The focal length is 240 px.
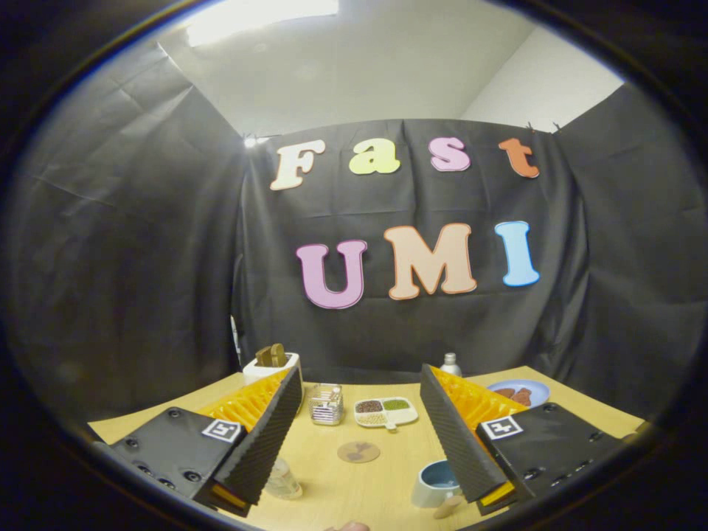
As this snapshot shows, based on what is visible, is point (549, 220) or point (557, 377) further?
point (549, 220)

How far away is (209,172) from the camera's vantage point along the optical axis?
82.0 centimetres

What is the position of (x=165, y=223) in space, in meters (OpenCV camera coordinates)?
(-0.622, -0.164, 0.603)

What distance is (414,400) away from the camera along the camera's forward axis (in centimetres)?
56.5

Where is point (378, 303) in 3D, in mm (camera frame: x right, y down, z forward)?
(92, 162, 889)

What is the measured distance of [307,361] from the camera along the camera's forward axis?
35.48 inches

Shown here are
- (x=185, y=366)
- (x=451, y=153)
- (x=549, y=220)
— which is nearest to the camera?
(x=185, y=366)

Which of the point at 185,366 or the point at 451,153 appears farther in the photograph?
the point at 451,153

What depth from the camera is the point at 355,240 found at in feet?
3.115

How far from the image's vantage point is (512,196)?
2.864 ft

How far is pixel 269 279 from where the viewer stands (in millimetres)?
982

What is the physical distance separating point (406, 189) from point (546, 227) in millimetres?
666

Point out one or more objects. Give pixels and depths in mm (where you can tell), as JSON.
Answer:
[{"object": "cup", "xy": [436, 483]}, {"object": "toaster", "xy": [271, 363], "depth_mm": 566}, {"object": "plain white ceiling", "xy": [361, 66]}, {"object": "pale wooden worktop", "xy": [361, 479]}, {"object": "divided snack dish", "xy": [386, 411], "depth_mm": 499}, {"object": "blue plate", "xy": [539, 394], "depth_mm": 399}]

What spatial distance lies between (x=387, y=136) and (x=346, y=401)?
1.268 m

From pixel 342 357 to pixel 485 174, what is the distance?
3.620 ft

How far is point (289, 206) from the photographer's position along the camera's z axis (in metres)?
1.034

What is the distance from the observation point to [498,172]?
904mm

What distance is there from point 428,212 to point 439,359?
67.0 cm
